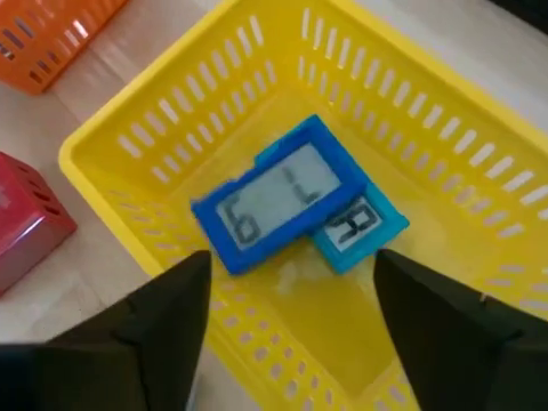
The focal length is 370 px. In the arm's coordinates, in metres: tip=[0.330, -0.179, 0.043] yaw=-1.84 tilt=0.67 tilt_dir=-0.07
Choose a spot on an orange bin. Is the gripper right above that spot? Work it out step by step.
Orange bin: at (26, 35)
Going straight down, the gripper lands at: (305, 281)
Offset right in the image ≈ -0.126 m
Offset up in the image ≈ 0.111 m
Image right, in the arm's axes = (cos(yaw), sin(yaw)) = (cos(-1.84), sin(-1.84)) = (-0.266, -0.964)
Image up, in the arm's axes = (-sin(yaw), cos(yaw)) = (0.964, -0.266)
Move = offset right × image right + offset up × image up = -0.126 × (-0.266, -0.964) + 0.111 × (0.964, -0.266) = (0.141, 0.092) m
New position = tip + move = (0.330, -0.179) + (0.141, 0.092) = (0.471, -0.087) m
Length of the move = √(0.141² + 0.092²) = 0.168 m
Lined up (within 0.02 m)? 0.168 ≥ 0.02, so no
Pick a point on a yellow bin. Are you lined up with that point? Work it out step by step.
Yellow bin: at (516, 212)
Going straight down, the gripper lands at: (305, 281)
Offset right in the image ≈ 0.077 m
Offset up in the image ≈ 0.021 m
Image right, in the arm's axes = (cos(yaw), sin(yaw)) = (cos(-1.84), sin(-1.84)) = (-0.266, -0.964)
Image up, in the arm's axes = (-sin(yaw), cos(yaw)) = (0.964, -0.266)
Move = offset right × image right + offset up × image up = 0.077 × (-0.266, -0.964) + 0.021 × (0.964, -0.266) = (0.000, -0.080) m
New position = tip + move = (0.330, -0.179) + (0.000, -0.080) = (0.330, -0.259) m
Length of the move = √(0.000² + (-0.080)²) = 0.080 m
Lined up (within 0.02 m)? 0.080 ≥ 0.02, so no
